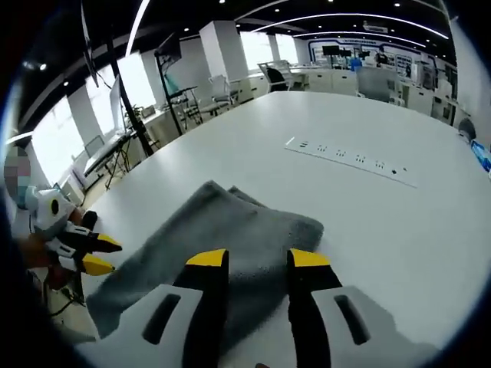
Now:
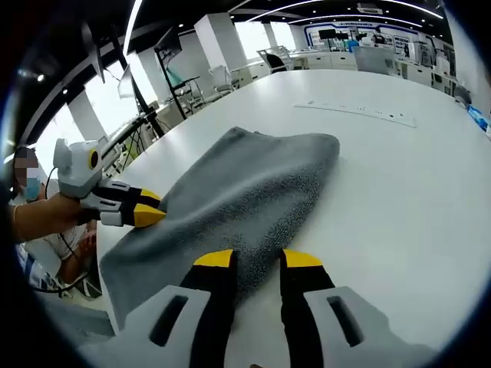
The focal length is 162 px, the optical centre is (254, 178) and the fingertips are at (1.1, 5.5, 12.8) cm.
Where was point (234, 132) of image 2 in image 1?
[209, 189]
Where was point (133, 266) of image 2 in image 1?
[113, 314]
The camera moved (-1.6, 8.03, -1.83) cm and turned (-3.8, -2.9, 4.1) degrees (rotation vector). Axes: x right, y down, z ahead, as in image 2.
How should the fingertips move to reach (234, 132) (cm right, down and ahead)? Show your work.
Same point in image 1: (209, 189)
Lens distortion: small
Without the rotation = (209, 189) rotated by (3.8, 2.9, -4.1) degrees = (218, 181)
Shift in y = 181 - 132 = 49 px
Pixels from centre = 181 - 178 = 3 px
Depth = (focal length * move down - pixels from centre * move ahead) / shift = (162 * 8.03 - 3 * (-1.83)) / 49 = (1300.86 - (-5.49)) / 49 = 1306.35 / 49 = 26.7 cm
Right of the camera: about -3.3 cm
Down from the camera: about -7.9 cm
From the fingertips = (right, down, depth) - fingertips = (-3.3, -7.9, 26.7) - (1.1, 5.5, 12.8) = (-4.4, -13.4, 13.9) cm
Between the fingers? no
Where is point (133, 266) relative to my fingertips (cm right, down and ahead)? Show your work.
Same point in image 1: (113, 314)
Lens distortion: too large to triangulate
Estimated depth: about 13.4 cm
Right of the camera: about -14.7 cm
Down from the camera: about 10.8 cm
From the fingertips = (right, down, depth) - fingertips = (-14.7, 10.8, 13.4) - (1.1, 5.5, 12.8) = (-15.8, 5.3, 0.6) cm
Between the fingers? no
